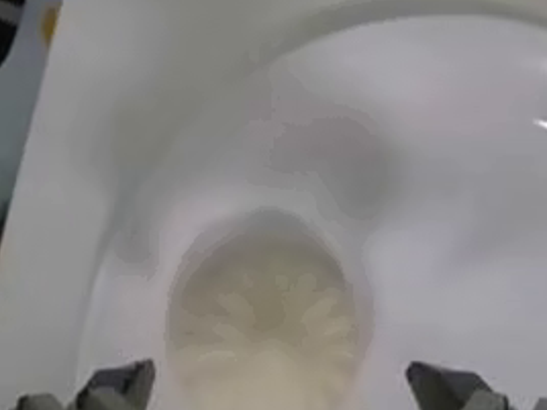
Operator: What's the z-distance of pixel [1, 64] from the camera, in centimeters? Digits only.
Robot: 82.9
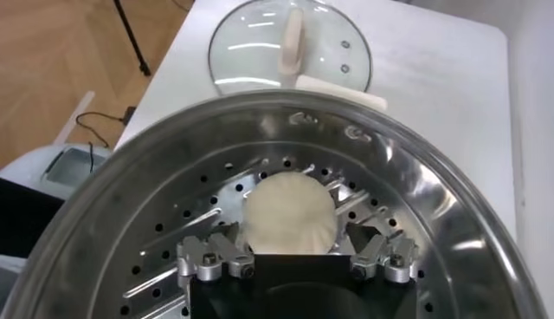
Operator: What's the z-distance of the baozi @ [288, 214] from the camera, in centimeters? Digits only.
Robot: 20.2
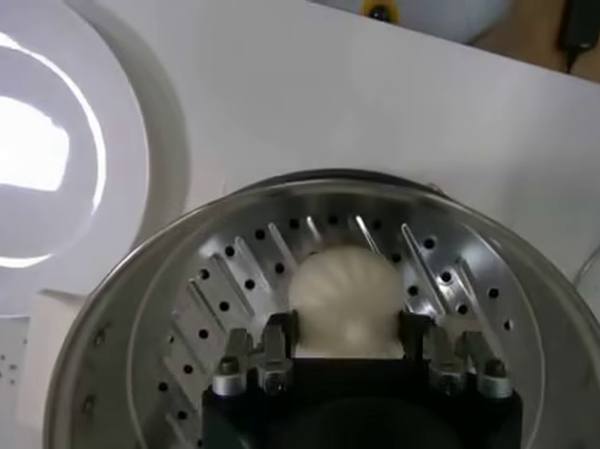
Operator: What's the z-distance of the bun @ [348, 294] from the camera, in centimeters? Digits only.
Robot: 22.8
